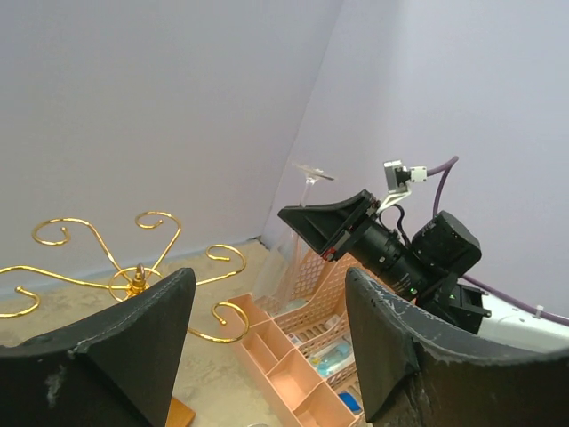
**I wonder if point x=224, y=349 is further away from the camera than point x=318, y=71.**
Nope

**How far does point x=332, y=216 lie from the point of view of this shot? Tell me briefly.**
Looks like 448 millimetres.

**the camera and point x=337, y=299 less than 500 millimetres apart?**
Nope

